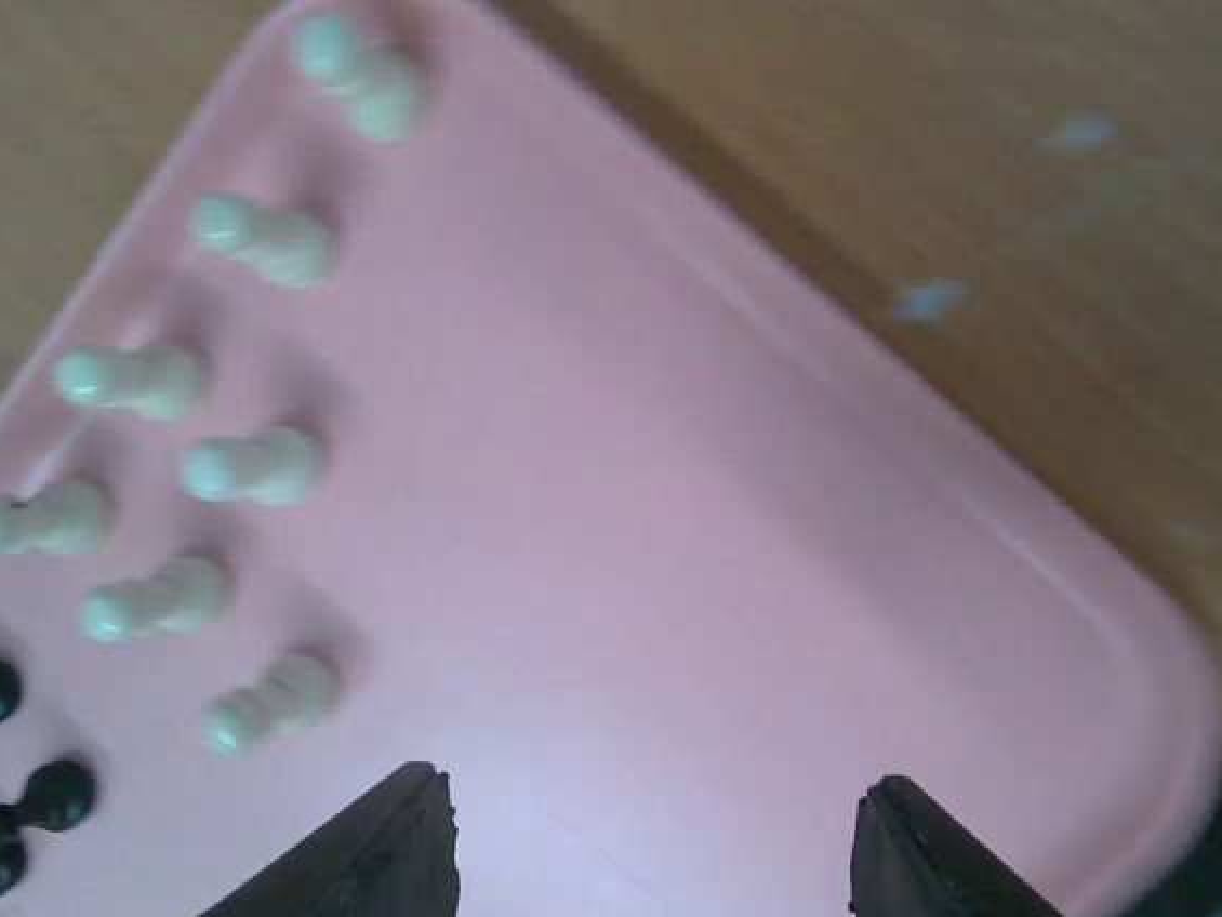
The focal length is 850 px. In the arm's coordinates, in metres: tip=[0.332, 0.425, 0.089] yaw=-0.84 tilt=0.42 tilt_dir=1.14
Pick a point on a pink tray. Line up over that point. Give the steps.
Pink tray: pixel (647, 556)
Spot straight below the gripper: (729, 670)
Error right in the image ≈ -0.015 m
Error up in the image ≈ 0.022 m
Image right, in the arm's axes = (cos(yaw), sin(yaw)) = (cos(-0.84), sin(-0.84)) = (0.667, -0.745)
Image up, in the arm's axes = (-sin(yaw), cos(yaw)) = (0.745, 0.667)
Move = error right × image right + error up × image up = -0.015 × (0.667, -0.745) + 0.022 × (0.745, 0.667) = (0.006, 0.026) m
Target = tip + move = (0.332, 0.425) + (0.006, 0.026) = (0.338, 0.451) m
Distance to move = √(0.006² + 0.026²) = 0.027 m
Lined up before the move (within 0.02 m)? 0.027 ≥ 0.02, so no
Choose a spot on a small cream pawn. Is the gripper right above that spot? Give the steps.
Small cream pawn: pixel (293, 697)
Spot straight below the gripper: (729, 670)
Error right in the image ≈ -0.085 m
Error up in the image ≈ -0.007 m
Image right, in the arm's axes = (cos(yaw), sin(yaw)) = (cos(-0.84), sin(-0.84)) = (0.667, -0.745)
Image up, in the arm's axes = (-sin(yaw), cos(yaw)) = (0.745, 0.667)
Move = error right × image right + error up × image up = -0.085 × (0.667, -0.745) + (-0.007) × (0.745, 0.667) = (-0.062, 0.059) m
Target = tip + move = (0.332, 0.425) + (-0.062, 0.059) = (0.270, 0.484) m
Distance to move = √((-0.062)² + 0.059²) = 0.086 m
Lined up (within 0.02 m)? 0.086 ≥ 0.02, so no
